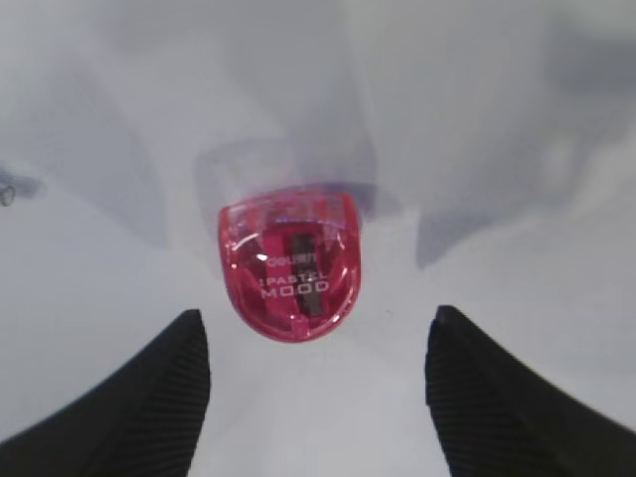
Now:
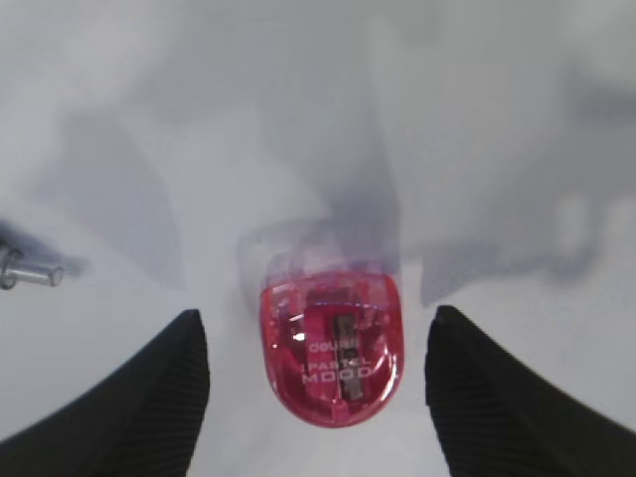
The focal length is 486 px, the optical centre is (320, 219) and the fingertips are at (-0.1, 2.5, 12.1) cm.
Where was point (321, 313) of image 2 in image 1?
[280, 231]
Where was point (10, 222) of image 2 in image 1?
out of view
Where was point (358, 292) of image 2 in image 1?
[316, 211]
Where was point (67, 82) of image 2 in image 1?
out of view
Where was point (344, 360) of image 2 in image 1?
[302, 274]
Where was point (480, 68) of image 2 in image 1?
out of view
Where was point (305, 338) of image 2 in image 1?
[264, 255]
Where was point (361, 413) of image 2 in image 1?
[320, 328]
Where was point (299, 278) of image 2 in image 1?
[257, 198]
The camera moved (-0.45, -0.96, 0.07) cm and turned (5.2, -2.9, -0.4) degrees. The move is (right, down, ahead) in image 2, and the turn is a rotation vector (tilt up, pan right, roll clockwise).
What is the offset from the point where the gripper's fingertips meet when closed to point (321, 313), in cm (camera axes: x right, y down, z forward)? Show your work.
In image 1: (280, 231)
Lens distortion: small
Corrected for the turn = (280, 231) rotated by (-5.2, 2.9, 0.4) degrees = (304, 275)
Disparity in y = 275 - 313 = -38 px
Pixels from centre = 275 - 219 = 56 px
Depth = (focal length × move down - pixels from centre × move ahead) / disparity = (486 × (-0.96) - 56 × 0.07) / (-38) = (-466.56 - 3.92) / (-38) = -470.48 / (-38) = 12.4 cm
Right of the camera = (x - centre x) × depth / focal length = (321 - 320) × 12.4 / 486 = 0.0 cm
Down from the camera = (y - centre y) × depth / focal length = (313 - 219) × 12.4 / 486 = 2.4 cm
From the fingertips = (right, down, depth) - fingertips = (0.0, 2.4, 12.4) - (-0.1, 2.5, 12.1) = (0.1, -0.1, 0.3) cm
Between the fingers? yes
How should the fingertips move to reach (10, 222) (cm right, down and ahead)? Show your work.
In image 1: out of view, so can't triangulate
Estimated depth ≈ 12.8 cm
Right of the camera = (x - centre x) × depth / focal length = (10 - 320) × 12.8 / 486 = -8.2 cm
Down from the camera = (y - centre y) × depth / focal length = (222 - 219) × 12.8 / 486 = 0.1 cm
From the fingertips = (right, down, depth) - fingertips = (-8.2, 0.1, 12.8) - (-0.1, 2.5, 12.1) = (-8.1, -2.4, 0.7) cm
Between the fingers? no
